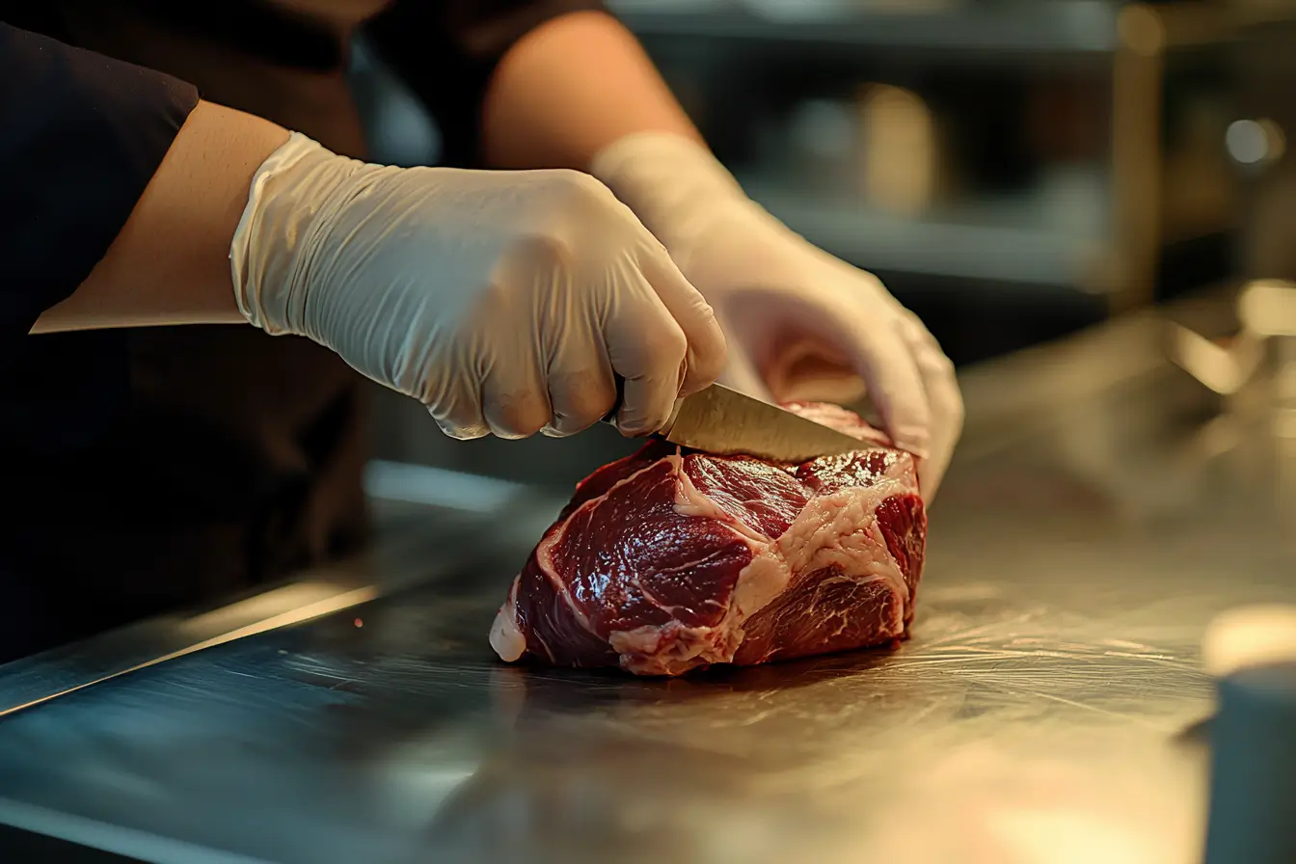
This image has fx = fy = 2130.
<question>Find the distance between the point at (x=804, y=479) and the camera.</question>
<answer>Roughly 80 centimeters.</answer>
<question>What's the distance from my viewpoint to the white latex glove near (x=475, y=290)?</question>
<answer>I'd say 70 centimeters.</answer>
<question>Is the point at (x=163, y=130) further back in the scene than the point at (x=1123, y=580)? Write 1 for yes and 0 for no.</question>
<answer>0</answer>
